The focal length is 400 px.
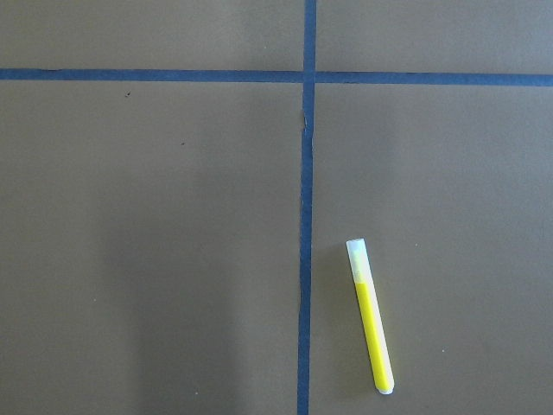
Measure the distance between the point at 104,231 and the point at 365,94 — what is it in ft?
0.850

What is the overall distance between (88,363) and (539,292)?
40.2 cm

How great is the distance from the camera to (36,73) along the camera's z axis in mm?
354

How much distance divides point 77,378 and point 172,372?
8.4 centimetres

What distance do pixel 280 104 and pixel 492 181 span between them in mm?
199

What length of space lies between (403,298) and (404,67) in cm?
20.3

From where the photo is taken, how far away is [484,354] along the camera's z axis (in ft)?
1.149

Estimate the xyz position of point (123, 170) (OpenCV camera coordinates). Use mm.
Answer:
(-136, -31, 353)

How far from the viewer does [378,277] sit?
1.153 ft

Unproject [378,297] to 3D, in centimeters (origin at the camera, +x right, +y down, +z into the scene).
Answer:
(8.8, 8.1, 35.1)

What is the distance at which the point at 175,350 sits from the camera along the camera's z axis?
352mm

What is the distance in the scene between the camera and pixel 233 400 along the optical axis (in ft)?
1.152

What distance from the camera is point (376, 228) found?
13.84 inches

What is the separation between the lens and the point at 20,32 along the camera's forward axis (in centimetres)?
35.4

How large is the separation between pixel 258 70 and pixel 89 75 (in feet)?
0.492

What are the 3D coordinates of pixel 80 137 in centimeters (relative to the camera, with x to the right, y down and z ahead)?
(-17.4, -6.0, 35.3)

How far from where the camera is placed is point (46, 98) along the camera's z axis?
0.353 metres

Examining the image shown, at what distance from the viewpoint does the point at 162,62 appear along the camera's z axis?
35.3 centimetres
